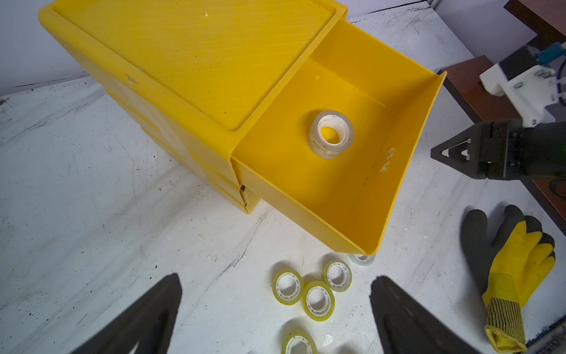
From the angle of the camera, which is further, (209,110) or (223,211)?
(223,211)

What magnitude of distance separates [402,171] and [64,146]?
529 millimetres

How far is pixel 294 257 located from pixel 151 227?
0.238 meters

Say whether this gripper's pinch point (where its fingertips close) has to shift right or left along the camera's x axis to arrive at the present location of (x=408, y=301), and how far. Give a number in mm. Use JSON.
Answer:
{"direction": "right", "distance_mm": 51}

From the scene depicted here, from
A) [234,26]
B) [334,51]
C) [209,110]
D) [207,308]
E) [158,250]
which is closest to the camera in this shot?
[209,110]

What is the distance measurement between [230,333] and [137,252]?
183 mm

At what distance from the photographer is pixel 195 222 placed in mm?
332

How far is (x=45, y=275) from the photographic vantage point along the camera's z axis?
0.293 m

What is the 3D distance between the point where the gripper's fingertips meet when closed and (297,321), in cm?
25.5

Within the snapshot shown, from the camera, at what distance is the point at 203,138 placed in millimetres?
139

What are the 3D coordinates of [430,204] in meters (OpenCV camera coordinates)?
(0.287, 0.054, 0.374)

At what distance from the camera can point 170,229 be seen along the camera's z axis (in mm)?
326

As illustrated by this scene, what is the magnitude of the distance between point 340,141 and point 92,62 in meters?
0.235

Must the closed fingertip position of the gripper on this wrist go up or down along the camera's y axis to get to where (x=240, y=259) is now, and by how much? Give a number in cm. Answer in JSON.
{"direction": "down", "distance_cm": 7.7}

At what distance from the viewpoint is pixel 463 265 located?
0.340 m

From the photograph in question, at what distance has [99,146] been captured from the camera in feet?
1.202

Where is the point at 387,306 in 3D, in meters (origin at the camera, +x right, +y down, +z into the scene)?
(0.047, 0.053, 0.085)

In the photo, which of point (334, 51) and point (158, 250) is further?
point (158, 250)

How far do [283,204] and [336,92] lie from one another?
0.534 feet

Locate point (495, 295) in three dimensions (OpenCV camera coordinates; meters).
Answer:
(0.319, 0.166, 0.291)

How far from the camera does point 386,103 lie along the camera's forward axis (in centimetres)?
24.9

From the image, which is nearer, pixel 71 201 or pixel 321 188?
pixel 321 188

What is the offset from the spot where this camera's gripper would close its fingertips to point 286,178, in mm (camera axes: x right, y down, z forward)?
(9, -47, 112)

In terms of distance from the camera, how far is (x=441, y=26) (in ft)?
1.826

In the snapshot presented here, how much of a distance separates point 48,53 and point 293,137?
498 millimetres

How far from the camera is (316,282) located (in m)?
0.300

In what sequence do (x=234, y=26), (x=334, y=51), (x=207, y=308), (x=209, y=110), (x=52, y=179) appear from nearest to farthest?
(x=209, y=110), (x=234, y=26), (x=334, y=51), (x=207, y=308), (x=52, y=179)
